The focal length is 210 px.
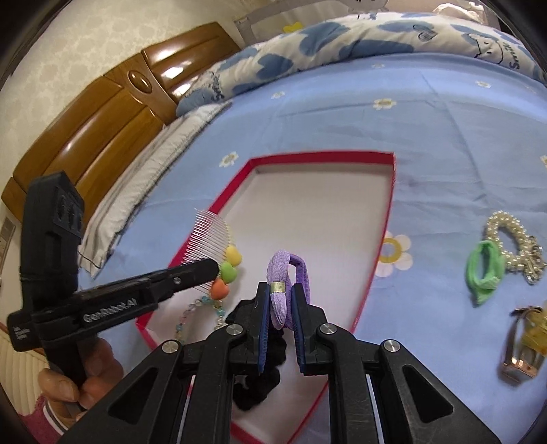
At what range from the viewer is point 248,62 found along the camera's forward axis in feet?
2.10

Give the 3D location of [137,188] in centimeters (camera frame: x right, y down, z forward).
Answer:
(-39.9, -13.2, 49.2)

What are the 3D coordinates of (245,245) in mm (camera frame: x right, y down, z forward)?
(-36, 12, 233)

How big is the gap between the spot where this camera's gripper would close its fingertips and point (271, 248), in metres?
0.09

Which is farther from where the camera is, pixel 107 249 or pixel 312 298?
pixel 107 249

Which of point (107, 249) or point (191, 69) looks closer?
point (107, 249)

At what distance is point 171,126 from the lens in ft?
2.35

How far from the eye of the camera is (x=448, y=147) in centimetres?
18.4

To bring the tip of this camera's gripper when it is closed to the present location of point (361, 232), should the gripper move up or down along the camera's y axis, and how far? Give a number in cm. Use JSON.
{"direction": "up", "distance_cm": 3.9}

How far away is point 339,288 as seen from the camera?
0.16 metres

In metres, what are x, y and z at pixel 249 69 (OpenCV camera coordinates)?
(-0.112, -0.647, 0.632)

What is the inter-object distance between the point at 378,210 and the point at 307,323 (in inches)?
5.78

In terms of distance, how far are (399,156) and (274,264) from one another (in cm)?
20.7

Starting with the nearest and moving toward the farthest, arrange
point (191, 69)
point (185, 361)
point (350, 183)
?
point (185, 361), point (350, 183), point (191, 69)

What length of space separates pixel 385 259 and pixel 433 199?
85 millimetres

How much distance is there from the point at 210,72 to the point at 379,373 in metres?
1.15

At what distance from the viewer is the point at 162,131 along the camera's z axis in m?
0.80

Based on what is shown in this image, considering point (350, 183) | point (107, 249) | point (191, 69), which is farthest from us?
point (191, 69)

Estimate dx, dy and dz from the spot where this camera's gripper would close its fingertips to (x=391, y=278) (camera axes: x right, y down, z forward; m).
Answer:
(0.088, -0.002, 0.016)

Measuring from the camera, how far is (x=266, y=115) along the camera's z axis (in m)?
0.46

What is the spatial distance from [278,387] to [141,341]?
0.645ft

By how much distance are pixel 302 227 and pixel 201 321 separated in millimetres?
142

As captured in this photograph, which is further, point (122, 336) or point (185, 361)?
point (122, 336)

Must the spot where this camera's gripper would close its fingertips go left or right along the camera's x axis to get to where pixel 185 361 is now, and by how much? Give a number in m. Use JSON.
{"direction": "left", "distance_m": 0.036}

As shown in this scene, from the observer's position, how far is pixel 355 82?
39.3cm

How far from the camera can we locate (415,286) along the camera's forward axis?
13.3 cm

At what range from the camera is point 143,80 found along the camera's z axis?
0.70 meters
